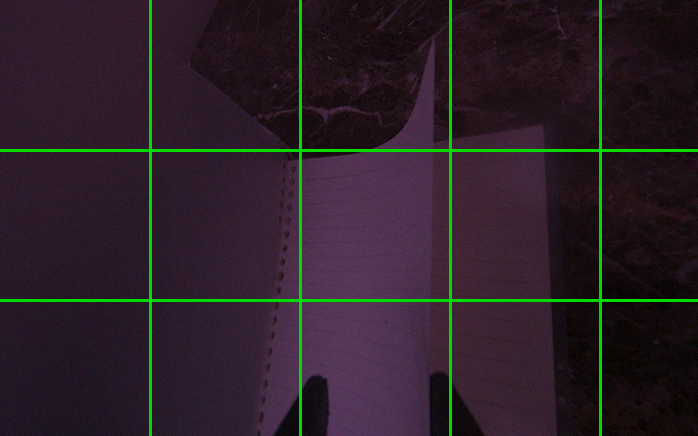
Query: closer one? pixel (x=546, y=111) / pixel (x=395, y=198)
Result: pixel (x=546, y=111)
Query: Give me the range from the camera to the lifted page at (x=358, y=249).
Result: 21.2 centimetres
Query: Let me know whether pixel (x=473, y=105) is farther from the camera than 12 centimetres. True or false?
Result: true
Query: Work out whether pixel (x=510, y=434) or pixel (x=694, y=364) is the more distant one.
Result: pixel (x=510, y=434)
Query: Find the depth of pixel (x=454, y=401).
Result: 7.9 centimetres
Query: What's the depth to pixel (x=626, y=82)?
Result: 14.5 centimetres
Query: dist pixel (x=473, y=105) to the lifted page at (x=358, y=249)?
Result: 11.6 centimetres
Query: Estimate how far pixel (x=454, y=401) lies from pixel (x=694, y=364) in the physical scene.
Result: 11.1 centimetres
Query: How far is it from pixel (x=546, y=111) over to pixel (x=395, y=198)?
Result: 10.0 centimetres
